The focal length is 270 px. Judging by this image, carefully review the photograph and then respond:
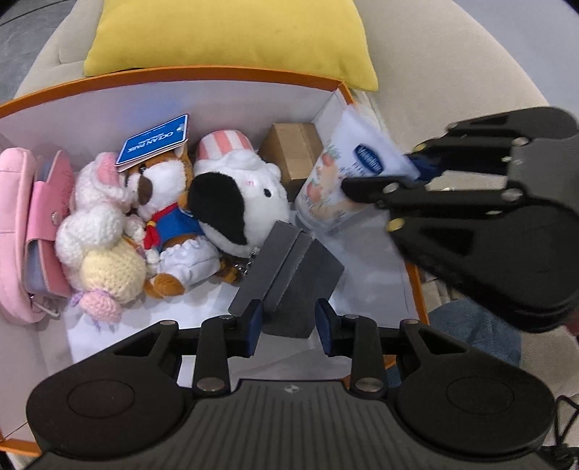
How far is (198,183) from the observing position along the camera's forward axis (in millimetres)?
150

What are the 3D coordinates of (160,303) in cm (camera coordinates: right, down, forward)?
(-9.6, 4.4, 17.3)

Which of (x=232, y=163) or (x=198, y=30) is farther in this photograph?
(x=198, y=30)

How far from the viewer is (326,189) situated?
0.166 m

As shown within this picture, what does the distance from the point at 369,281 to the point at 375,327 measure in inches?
4.08

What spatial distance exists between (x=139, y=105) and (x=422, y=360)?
214 mm

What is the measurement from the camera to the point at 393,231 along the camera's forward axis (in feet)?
0.365

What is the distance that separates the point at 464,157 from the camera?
0.118m

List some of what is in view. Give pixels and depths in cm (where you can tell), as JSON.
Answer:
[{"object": "grey case", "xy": [289, 267]}, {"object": "blue tag", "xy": [154, 143], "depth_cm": 15.5}, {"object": "black ear", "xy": [238, 199], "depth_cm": 15.6}, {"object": "packet", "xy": [344, 169], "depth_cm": 14.8}, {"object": "pink pouch", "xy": [21, 216]}]

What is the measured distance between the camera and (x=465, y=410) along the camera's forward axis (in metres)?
0.044

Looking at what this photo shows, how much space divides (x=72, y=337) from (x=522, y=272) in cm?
25.0

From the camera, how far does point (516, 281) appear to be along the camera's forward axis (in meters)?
0.065

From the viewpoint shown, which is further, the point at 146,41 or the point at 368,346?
the point at 146,41

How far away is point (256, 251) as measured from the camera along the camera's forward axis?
177 millimetres

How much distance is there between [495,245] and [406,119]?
444mm

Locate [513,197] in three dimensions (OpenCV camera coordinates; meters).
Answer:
(0.091, -0.018, 0.084)

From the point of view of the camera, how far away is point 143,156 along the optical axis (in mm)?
149

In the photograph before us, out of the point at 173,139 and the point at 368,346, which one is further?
the point at 173,139
